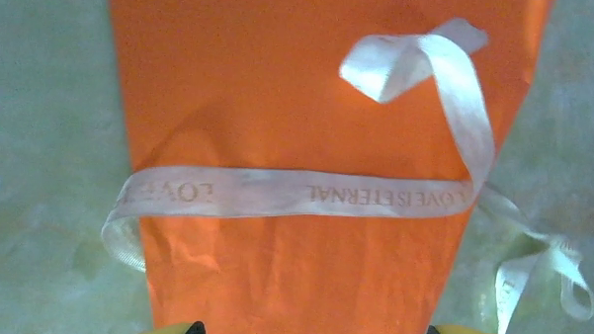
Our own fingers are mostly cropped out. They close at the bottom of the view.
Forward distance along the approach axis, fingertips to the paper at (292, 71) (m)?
0.159 m.
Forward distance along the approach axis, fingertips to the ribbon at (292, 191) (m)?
0.126 m.
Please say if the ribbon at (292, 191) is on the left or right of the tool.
Left.
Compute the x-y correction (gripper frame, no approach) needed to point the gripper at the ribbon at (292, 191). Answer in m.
0.015 m to the left and 0.032 m down.
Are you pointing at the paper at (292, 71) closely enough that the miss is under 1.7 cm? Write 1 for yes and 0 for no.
0
